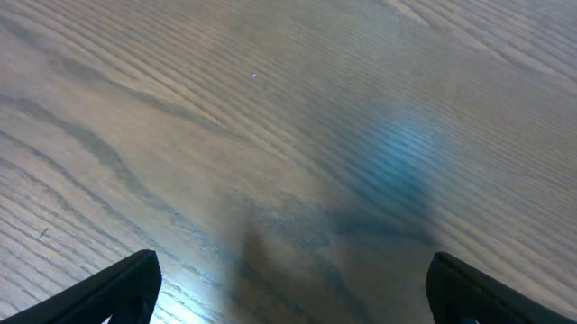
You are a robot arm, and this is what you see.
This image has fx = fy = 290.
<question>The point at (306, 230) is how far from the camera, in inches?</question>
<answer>7.2 inches</answer>
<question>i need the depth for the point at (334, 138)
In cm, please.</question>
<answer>21.0 centimetres</answer>
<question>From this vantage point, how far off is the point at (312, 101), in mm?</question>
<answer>220 millimetres</answer>
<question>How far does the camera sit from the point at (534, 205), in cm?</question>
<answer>20.3 centimetres</answer>
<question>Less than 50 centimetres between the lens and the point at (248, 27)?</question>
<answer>yes</answer>
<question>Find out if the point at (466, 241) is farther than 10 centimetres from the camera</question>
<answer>yes</answer>
